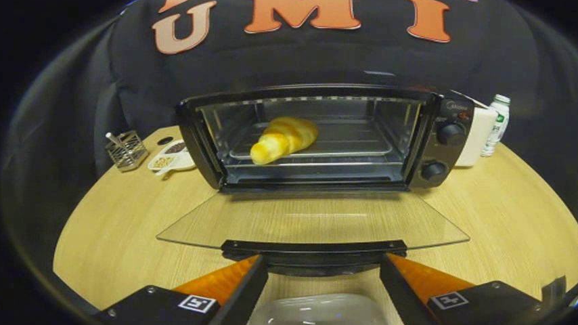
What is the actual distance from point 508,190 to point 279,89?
50.7 cm

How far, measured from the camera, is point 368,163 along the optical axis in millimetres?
301

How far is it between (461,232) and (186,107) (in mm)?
438

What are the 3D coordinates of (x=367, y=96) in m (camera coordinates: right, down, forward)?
(0.083, -0.086, 0.226)

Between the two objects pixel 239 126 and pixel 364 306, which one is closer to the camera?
pixel 364 306

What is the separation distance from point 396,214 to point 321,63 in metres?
0.674

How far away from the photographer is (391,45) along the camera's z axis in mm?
637

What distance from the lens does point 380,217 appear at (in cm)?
30.1

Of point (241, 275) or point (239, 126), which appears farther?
point (239, 126)

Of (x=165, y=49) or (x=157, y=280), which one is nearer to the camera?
(x=157, y=280)

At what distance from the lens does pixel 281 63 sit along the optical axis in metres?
0.756

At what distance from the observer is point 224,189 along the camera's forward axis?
0.347 meters

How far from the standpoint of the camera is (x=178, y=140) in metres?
0.629

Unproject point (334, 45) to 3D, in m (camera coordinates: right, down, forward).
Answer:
(0.142, -0.489, 0.680)

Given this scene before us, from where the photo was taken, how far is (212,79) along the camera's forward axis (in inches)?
32.60

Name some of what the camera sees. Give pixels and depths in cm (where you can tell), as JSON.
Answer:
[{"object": "yellow croissant-shaped bread", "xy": [282, 137], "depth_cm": 29.3}, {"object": "small wire basket", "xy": [126, 150]}, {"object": "small bottle", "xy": [500, 125], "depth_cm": 33.2}, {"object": "wooden table", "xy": [513, 215]}, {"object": "white dish", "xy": [173, 158], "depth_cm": 50.3}, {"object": "black toaster oven", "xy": [425, 141], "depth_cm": 22.8}]

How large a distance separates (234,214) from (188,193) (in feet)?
0.396

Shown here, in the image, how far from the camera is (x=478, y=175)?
34.8cm
